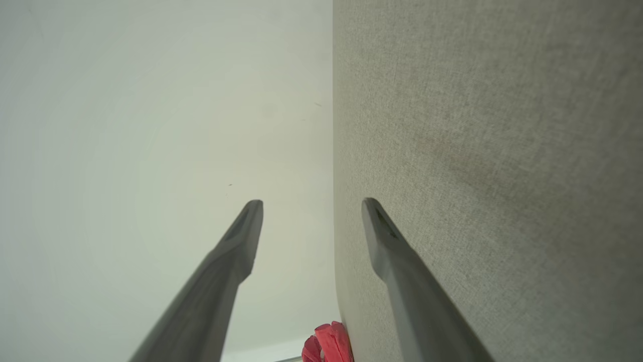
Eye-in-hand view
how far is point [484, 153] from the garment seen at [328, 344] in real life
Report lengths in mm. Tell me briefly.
The distance is about 530 millimetres.
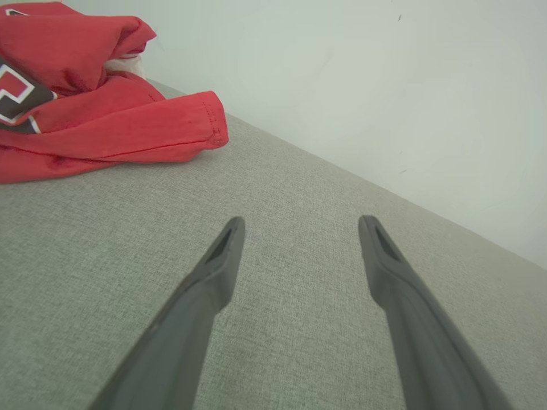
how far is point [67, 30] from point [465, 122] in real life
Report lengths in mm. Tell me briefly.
The distance is about 665 millimetres.
